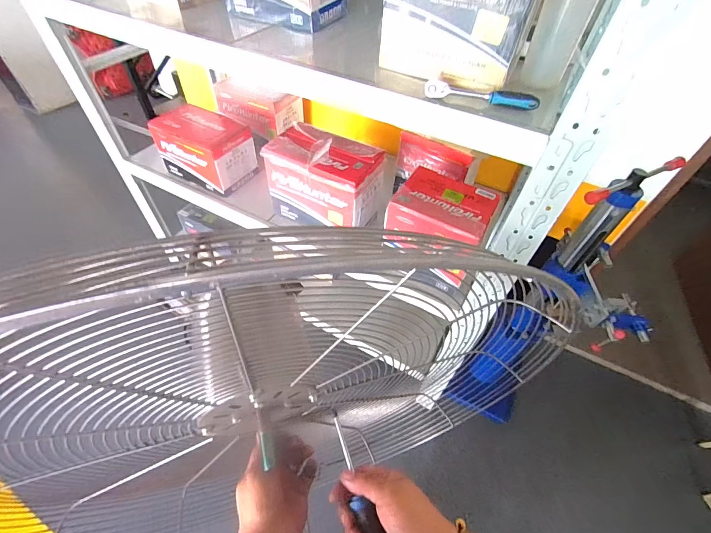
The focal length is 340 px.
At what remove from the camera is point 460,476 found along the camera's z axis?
4.404ft

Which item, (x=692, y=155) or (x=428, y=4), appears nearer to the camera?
(x=428, y=4)

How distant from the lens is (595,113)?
486 millimetres

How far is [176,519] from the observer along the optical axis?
1.202 m

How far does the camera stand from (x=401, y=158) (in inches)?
44.05

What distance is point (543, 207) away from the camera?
0.615m

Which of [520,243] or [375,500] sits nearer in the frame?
[375,500]

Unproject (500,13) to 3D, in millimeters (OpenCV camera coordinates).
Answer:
(227, -396, 536)

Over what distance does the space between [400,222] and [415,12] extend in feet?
1.398

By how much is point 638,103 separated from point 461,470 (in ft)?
4.558

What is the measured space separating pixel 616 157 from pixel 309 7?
1.017 metres

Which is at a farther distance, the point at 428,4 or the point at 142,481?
the point at 142,481

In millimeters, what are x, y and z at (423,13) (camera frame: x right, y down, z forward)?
(116, -435, 589)

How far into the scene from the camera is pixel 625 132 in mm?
1055

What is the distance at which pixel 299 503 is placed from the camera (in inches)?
16.45

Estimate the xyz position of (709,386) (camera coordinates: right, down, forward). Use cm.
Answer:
(145.3, 49.4, 141.2)

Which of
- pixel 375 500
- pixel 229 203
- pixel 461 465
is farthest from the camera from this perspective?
pixel 461 465

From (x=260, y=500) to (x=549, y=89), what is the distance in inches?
32.47

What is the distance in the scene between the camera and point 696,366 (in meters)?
1.464

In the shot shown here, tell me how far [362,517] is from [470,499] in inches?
47.94

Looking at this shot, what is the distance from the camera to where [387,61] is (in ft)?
2.167

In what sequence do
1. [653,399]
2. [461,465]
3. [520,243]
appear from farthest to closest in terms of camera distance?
[653,399] > [461,465] > [520,243]

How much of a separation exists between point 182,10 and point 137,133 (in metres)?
0.576
